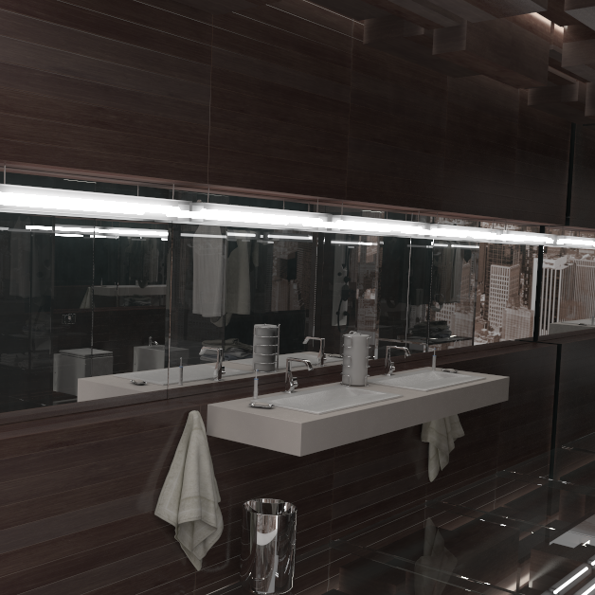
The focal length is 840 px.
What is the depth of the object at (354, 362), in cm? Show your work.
Opposite edges: (356, 331), (353, 385)
Physical size ≈ 27.0 cm
Size in the image = √((356 - 353)² + (385 - 331)²) = 54 px
Distance = focal length × physical size / size in the image = 840 × 27.0 / 54 = 420.0 cm
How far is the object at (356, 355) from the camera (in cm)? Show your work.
Opposite edges: (357, 331), (353, 386)
Physical size ≈ 27.2 cm
Size in the image = √((357 - 353)² + (386 - 331)²) = 55 px
Distance = focal length × physical size / size in the image = 840 × 27.2 / 55 = 415.4 cm
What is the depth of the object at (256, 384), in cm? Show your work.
Opposite edges: (256, 370), (255, 399)
Physical size ≈ 12.9 cm
Size in the image = √((256 - 255)² + (399 - 370)²) = 29 px
Distance = focal length × physical size / size in the image = 840 × 12.9 / 29 = 373.7 cm
